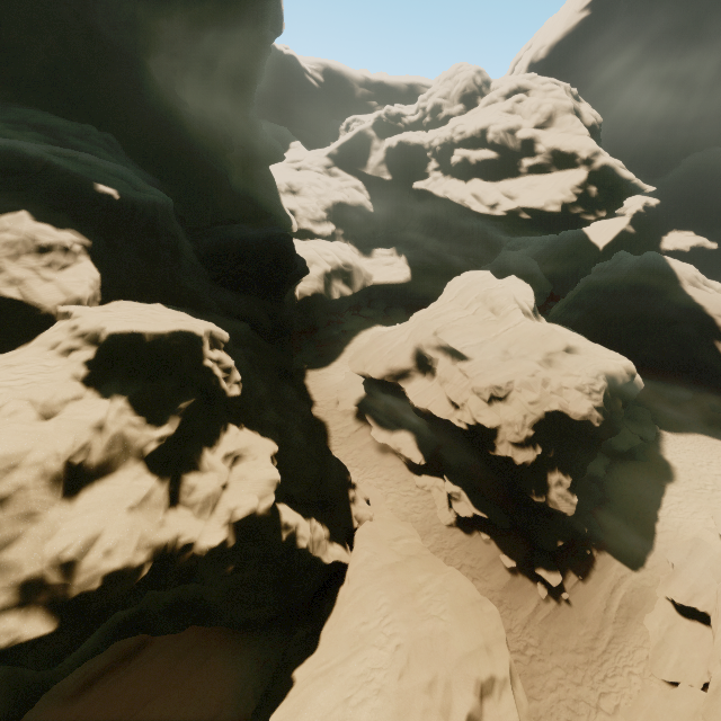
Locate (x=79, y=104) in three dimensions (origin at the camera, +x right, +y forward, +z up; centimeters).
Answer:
(-1559, 2000, 1422)

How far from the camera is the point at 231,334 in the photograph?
1583cm

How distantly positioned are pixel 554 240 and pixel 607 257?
907 cm

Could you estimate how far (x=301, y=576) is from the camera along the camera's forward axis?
38.2 ft

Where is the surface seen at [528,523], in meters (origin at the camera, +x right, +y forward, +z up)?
(8.15, 17.45, -7.88)

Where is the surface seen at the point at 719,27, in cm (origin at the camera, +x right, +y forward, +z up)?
(5711, 5738, 5298)

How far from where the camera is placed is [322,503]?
1377cm

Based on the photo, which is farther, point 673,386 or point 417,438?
point 673,386

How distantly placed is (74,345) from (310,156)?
4846 cm

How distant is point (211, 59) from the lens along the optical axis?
24.6m

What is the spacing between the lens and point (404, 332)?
25.3 metres

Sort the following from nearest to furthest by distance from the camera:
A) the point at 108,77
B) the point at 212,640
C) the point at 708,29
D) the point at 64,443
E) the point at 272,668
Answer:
1. the point at 64,443
2. the point at 272,668
3. the point at 212,640
4. the point at 108,77
5. the point at 708,29

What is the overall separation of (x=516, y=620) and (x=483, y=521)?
4024 mm

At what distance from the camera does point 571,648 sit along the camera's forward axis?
1439cm

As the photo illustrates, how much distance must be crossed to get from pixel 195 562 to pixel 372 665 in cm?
497

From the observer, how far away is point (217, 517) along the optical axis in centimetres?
909

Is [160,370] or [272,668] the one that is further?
[272,668]

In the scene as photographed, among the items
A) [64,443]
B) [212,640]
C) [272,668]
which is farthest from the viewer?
[212,640]

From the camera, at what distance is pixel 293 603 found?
14.0 meters

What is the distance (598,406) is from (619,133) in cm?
7314

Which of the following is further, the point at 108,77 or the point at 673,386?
the point at 673,386

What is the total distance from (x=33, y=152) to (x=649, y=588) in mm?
30474

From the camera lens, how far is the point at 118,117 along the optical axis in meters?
21.0
